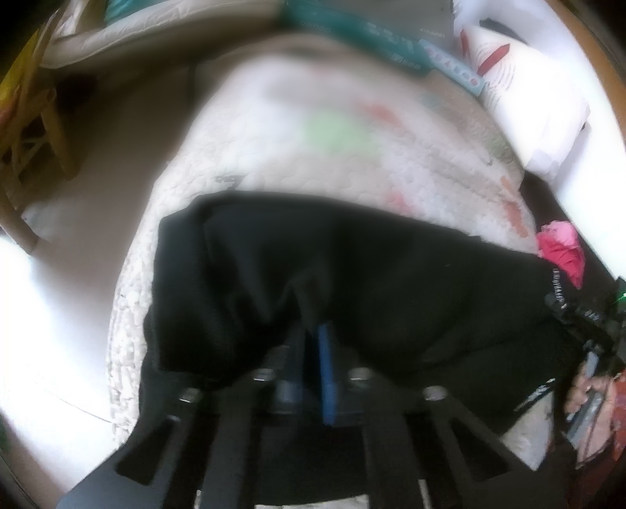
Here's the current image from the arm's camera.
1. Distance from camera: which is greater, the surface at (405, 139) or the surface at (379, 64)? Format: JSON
{"estimate": "surface at (379, 64)"}
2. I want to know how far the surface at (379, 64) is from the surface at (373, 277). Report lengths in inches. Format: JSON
{"estimate_in": 19}
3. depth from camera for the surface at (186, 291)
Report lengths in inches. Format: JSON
{"estimate_in": 4}
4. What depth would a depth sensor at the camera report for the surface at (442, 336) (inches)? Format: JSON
{"estimate_in": 6}
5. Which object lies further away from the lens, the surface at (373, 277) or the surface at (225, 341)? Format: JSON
{"estimate": "surface at (373, 277)"}
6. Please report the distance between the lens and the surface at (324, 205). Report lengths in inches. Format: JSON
{"estimate_in": 7}
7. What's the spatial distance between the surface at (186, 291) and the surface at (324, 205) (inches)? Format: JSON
{"estimate_in": 4}
